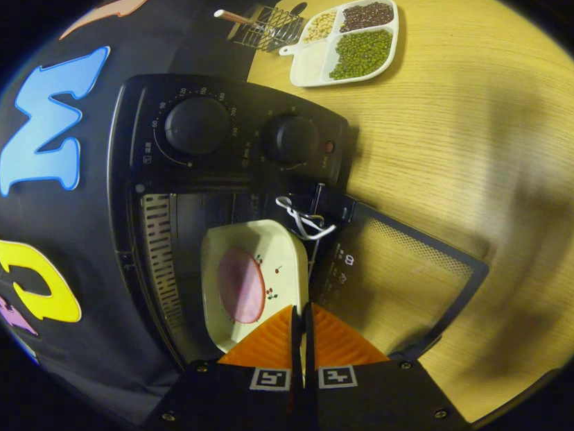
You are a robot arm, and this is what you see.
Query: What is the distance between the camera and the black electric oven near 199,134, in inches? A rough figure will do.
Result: 4
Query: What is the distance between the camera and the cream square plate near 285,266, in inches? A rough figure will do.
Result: 6
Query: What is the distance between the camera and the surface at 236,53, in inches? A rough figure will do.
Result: 14
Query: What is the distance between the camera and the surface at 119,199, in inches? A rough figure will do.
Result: 4
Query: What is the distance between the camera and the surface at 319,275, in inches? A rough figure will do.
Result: 7
